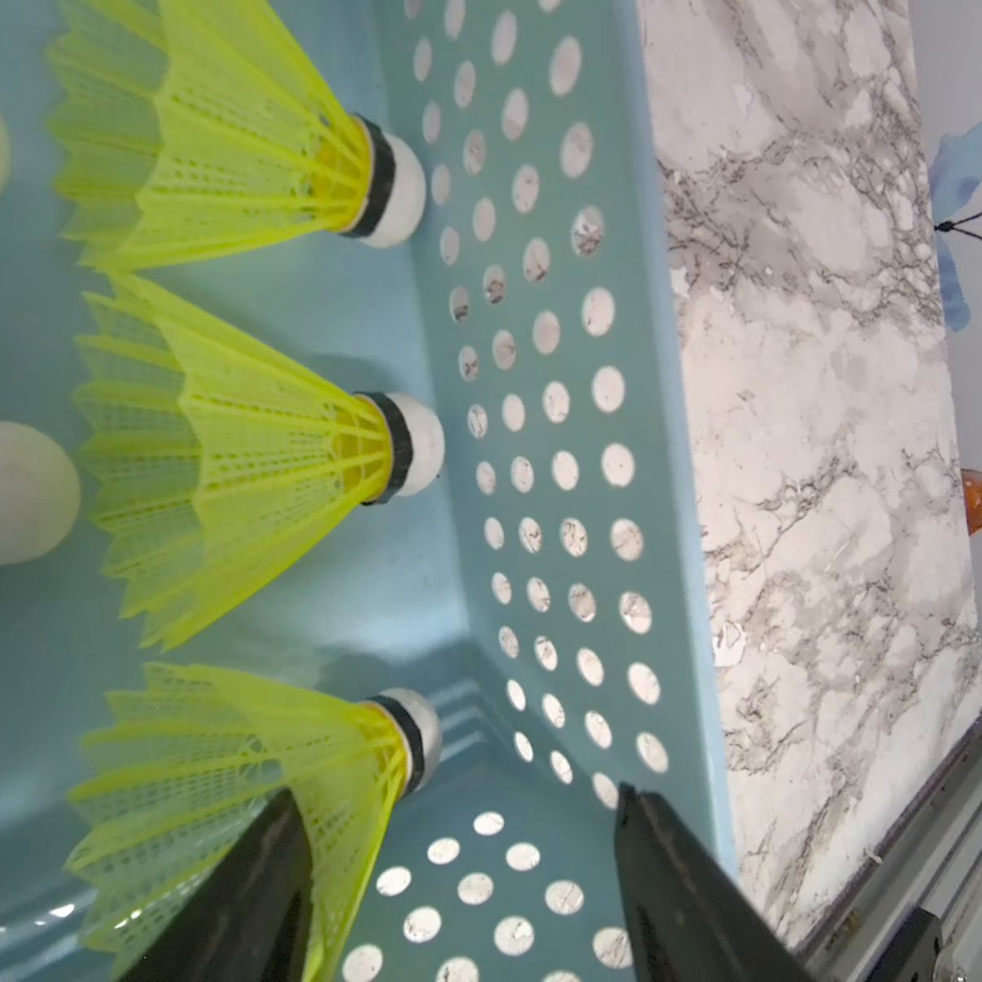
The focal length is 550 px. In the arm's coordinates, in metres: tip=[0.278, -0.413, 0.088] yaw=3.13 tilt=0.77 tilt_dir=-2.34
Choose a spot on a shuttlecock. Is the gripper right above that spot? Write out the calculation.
Shuttlecock: pixel (224, 158)
Spot straight below the gripper: (388, 755)
Gap right in the image ~ -0.034 m
Gap up in the image ~ 0.120 m
Image right, in the arm's axes = (cos(yaw), sin(yaw)) = (cos(3.13), sin(3.13)) = (-1.000, 0.012)
Image up, in the arm's axes = (-sin(yaw), cos(yaw)) = (-0.012, -1.000)
Move = gap right * image right + gap up * image up = -0.034 * (-1.000, 0.012) + 0.120 * (-0.012, -1.000) = (0.033, -0.120) m
Target = tip + move = (0.278, -0.413) + (0.033, -0.120) = (0.311, -0.533) m
Distance to move = sqrt(0.033**2 + (-0.120)**2) = 0.124 m
Lined up (within 0.02 m)? 0.124 >= 0.02, so no
